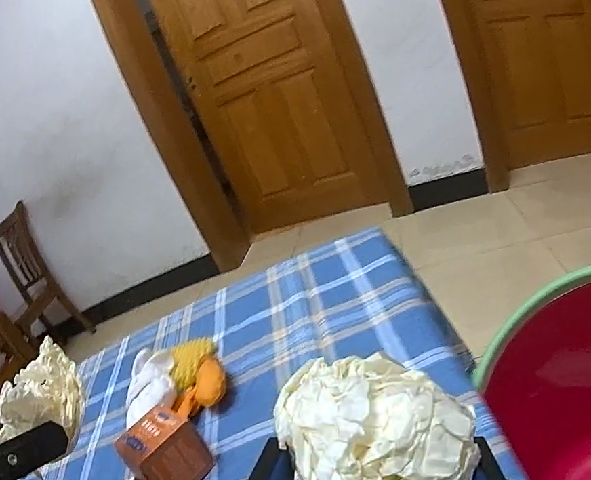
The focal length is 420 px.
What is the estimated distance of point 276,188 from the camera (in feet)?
7.172

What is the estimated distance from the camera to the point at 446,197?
1.758 metres

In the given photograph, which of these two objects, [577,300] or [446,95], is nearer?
[577,300]

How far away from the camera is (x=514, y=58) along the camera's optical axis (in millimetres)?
1626

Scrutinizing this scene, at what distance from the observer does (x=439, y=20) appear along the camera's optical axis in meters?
1.436

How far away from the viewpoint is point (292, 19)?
1731 millimetres

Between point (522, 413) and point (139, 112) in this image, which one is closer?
point (522, 413)

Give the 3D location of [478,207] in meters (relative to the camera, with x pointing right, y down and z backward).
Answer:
(0.755, -0.164, -1.635)

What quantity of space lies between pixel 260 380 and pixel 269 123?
72.58 inches

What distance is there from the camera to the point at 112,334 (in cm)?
211.7

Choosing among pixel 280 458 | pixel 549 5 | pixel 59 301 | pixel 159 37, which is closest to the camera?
pixel 280 458

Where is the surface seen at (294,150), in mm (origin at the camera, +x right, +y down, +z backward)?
(-16, -447, -2060)

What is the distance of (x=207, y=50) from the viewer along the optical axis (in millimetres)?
1917

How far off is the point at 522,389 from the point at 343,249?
242mm

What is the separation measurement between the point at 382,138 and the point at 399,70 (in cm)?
30.2

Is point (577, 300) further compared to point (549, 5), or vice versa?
point (549, 5)

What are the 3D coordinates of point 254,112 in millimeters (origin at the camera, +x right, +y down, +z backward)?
(-219, -642, -2015)

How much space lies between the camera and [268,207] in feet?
7.349

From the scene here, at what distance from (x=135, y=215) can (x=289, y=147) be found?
830 mm

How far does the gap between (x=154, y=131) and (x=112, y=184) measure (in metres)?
0.367

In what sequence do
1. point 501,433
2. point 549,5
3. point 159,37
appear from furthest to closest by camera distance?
point 159,37
point 549,5
point 501,433

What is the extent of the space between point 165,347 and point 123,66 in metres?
1.677

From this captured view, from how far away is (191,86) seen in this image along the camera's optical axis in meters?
2.037
